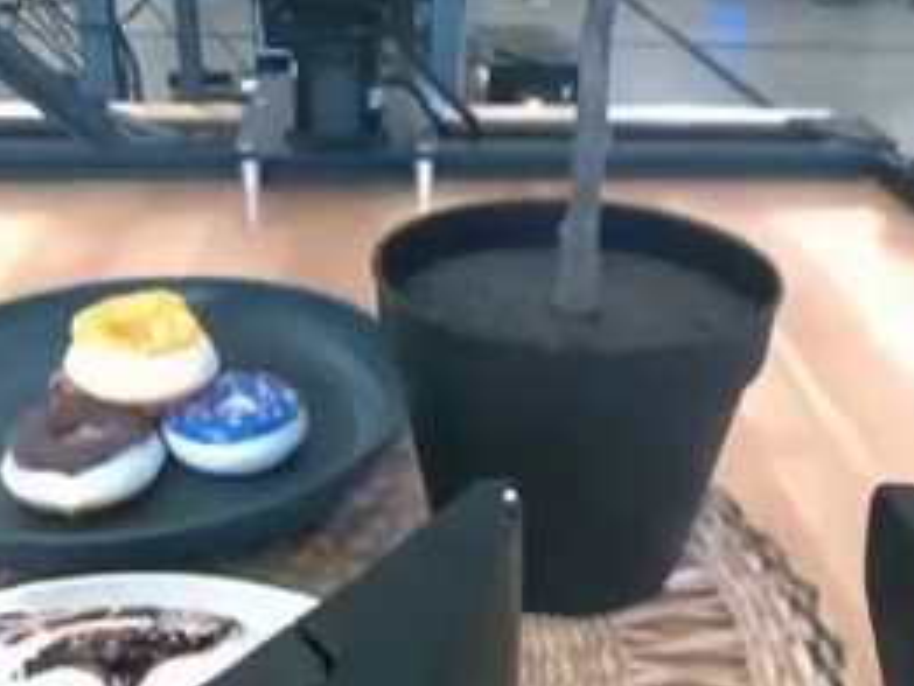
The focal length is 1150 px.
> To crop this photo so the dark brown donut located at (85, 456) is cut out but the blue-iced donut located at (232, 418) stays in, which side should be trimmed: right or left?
Left.
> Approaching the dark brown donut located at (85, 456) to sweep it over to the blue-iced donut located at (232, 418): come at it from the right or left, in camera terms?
Left.
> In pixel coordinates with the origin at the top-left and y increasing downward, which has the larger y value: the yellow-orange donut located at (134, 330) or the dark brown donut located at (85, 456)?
The dark brown donut.
